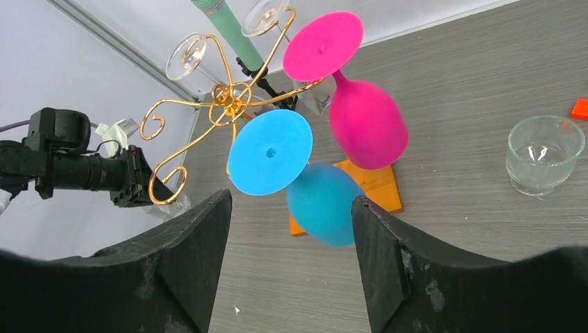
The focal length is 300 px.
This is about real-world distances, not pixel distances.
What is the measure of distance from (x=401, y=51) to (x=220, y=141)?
509mm

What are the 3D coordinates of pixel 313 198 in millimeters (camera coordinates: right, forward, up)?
(16, 283, -29)

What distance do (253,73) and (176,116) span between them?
54.0 centimetres

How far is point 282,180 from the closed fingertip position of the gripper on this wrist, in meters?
0.07

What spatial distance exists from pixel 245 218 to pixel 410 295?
617 mm

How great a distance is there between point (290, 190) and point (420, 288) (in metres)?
0.23

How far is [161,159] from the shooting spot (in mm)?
916

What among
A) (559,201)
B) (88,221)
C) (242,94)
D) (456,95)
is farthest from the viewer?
(88,221)

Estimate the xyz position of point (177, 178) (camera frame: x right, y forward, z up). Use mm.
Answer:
(-342, 867, -32)

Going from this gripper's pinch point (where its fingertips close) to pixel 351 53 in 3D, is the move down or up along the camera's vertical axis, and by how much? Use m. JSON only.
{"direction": "up", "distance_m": 0.107}

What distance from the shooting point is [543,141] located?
380 mm

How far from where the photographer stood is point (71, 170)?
17.56 inches

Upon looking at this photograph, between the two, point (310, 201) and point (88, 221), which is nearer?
point (310, 201)

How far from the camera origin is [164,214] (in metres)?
0.61

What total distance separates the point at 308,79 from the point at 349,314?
0.39 metres

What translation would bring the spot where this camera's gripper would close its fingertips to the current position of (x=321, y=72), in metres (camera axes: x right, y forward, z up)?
(0.024, 0.093, 0.094)

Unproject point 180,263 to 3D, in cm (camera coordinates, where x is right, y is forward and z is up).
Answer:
(-3.4, 8.8, -2.8)

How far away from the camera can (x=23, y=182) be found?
0.39m

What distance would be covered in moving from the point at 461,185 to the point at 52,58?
905 millimetres

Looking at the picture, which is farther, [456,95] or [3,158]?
[456,95]

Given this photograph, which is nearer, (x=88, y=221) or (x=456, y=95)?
(x=456, y=95)

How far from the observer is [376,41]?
0.69 m

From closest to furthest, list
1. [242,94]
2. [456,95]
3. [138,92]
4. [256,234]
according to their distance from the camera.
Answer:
1. [242,94]
2. [456,95]
3. [256,234]
4. [138,92]

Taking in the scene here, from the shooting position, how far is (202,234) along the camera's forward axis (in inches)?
4.20

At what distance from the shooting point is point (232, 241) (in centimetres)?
66.3

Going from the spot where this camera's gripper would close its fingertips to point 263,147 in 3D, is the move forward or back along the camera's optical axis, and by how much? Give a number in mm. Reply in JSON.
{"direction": "forward", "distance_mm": 92}

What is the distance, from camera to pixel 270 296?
560 mm
